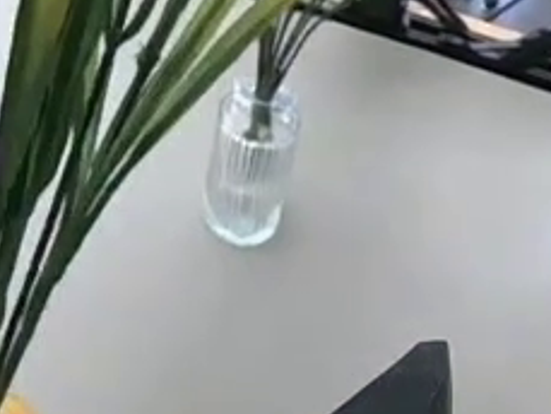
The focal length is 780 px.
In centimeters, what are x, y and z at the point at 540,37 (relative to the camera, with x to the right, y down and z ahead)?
(26.3, -17.2, 75.6)

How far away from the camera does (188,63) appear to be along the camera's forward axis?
17.7cm

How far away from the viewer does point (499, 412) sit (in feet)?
1.272

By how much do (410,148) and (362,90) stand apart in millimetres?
87

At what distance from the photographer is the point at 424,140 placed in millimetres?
613

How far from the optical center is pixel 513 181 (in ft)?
1.939

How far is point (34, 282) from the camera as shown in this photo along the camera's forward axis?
0.201 meters

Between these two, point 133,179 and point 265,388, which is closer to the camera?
point 265,388

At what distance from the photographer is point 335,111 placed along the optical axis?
615 mm

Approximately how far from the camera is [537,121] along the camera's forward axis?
69.7cm

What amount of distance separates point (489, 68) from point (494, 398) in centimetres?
45.4

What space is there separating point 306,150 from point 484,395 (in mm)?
233

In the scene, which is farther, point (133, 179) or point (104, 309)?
point (133, 179)

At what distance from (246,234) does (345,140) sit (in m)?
0.157

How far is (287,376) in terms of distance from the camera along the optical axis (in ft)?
1.259

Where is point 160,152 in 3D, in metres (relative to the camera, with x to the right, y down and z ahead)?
(-0.067, -0.033, 0.519)

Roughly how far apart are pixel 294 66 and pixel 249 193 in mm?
250

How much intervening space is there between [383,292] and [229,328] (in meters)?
0.097

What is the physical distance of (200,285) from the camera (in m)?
0.425

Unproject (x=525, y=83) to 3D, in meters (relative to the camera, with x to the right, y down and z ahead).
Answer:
(0.250, -0.127, 0.762)

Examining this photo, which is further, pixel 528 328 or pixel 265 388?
pixel 528 328
